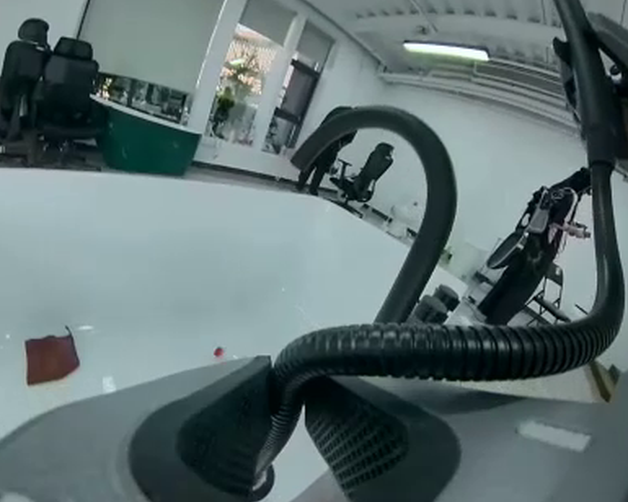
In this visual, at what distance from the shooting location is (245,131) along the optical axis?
10.701ft

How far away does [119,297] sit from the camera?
603 millimetres

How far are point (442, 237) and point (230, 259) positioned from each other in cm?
80.9

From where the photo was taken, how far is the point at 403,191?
4190 millimetres

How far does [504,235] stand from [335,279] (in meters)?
3.50

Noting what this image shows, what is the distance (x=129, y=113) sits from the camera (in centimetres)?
167.1

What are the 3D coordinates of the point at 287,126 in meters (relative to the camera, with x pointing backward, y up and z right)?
(-3.738, 2.052, -0.394)

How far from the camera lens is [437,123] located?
3648mm

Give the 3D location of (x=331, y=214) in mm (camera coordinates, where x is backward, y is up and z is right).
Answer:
(-1100, 165, 82)

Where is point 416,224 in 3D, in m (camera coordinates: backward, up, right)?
(-3.996, 0.436, 1.715)

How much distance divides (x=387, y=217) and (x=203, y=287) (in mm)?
4127

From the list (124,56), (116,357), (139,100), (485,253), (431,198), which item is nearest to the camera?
(431,198)

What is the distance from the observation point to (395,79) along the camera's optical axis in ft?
12.46

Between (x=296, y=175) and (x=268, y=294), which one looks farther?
(x=296, y=175)

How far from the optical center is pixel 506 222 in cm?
318.3

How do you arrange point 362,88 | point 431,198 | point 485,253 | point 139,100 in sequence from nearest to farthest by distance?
point 431,198, point 139,100, point 485,253, point 362,88

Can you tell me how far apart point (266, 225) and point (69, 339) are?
773 millimetres

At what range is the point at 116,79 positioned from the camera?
1.91 m

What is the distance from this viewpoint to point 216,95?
2733mm

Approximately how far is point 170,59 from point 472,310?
434.3cm

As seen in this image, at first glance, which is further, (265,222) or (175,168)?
(175,168)

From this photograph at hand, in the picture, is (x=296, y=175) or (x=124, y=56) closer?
(x=124, y=56)

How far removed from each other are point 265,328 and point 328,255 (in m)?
0.41
